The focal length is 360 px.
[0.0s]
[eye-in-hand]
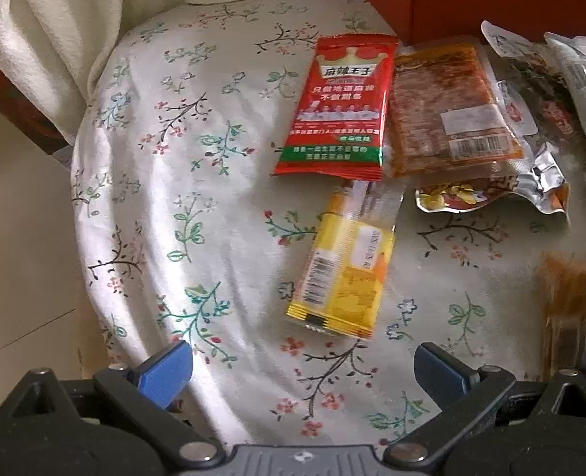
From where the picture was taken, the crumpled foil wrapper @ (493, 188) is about 17.0cm away.
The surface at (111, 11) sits 28.6cm from the camera.
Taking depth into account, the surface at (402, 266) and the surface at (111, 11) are 37.0cm apart.
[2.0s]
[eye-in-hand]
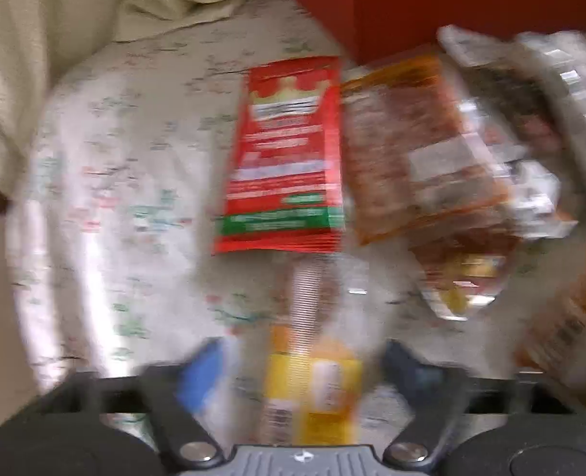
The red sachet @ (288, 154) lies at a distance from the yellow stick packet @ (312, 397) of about 10.8cm.
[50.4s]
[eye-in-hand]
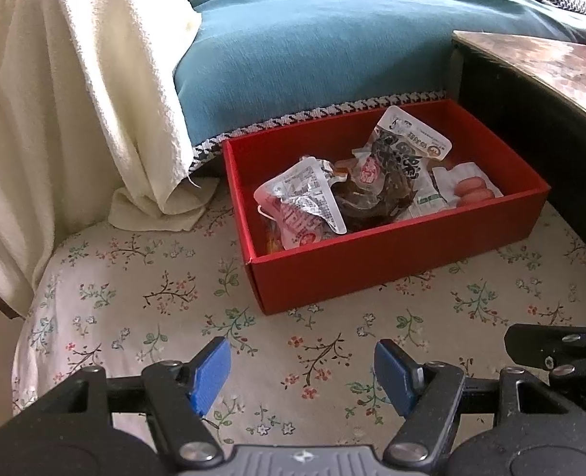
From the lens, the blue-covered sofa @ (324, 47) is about 36.0cm away.
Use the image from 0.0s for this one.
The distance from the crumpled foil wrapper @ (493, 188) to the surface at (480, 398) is 13.4cm.
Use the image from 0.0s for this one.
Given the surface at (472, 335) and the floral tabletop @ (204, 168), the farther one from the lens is the floral tabletop @ (204, 168).
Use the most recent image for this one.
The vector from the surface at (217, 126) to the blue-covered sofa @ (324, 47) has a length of 14.7cm.
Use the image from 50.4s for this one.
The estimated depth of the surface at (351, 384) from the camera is 24.9cm.
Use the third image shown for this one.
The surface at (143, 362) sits 27.4cm from the camera.
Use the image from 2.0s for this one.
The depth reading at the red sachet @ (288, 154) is 16.6cm.
